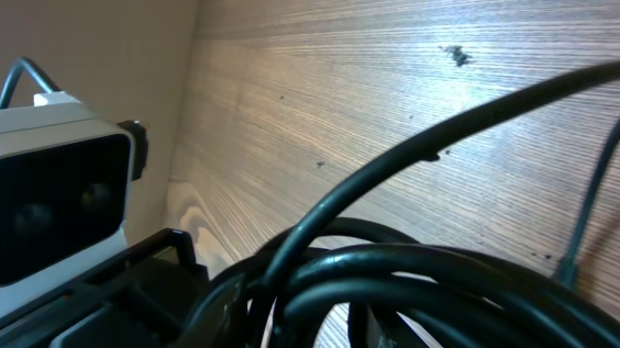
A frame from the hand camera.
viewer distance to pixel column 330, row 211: 8.2 centimeters
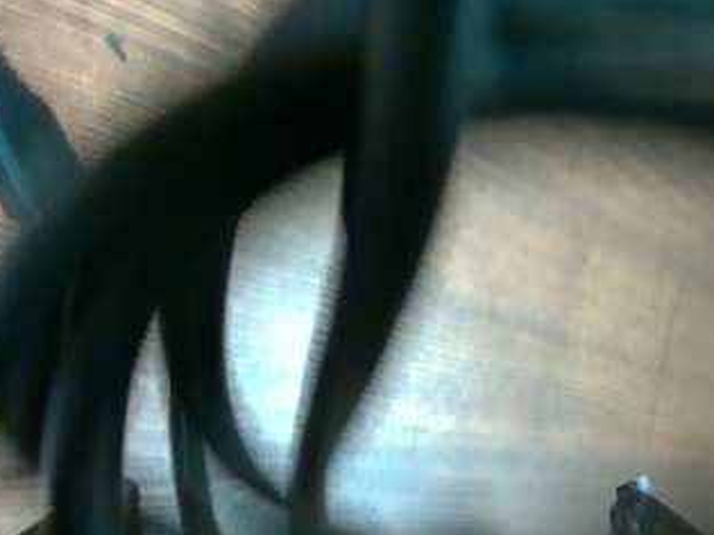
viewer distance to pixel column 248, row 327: 22.5 centimeters
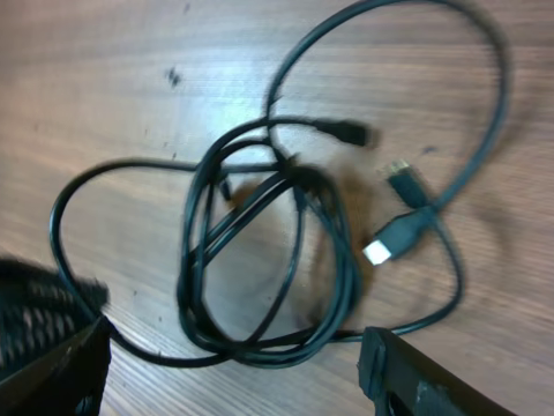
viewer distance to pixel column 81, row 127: 40.7 centimeters
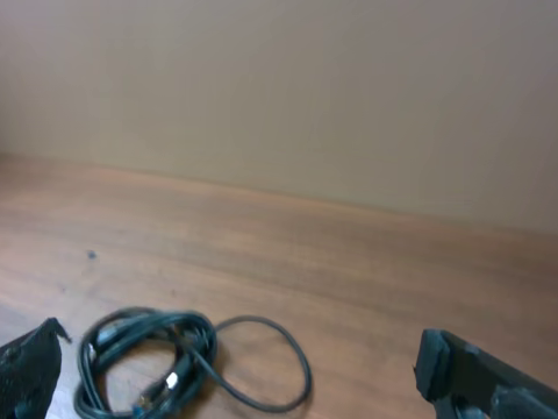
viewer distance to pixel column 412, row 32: 50.5 centimeters
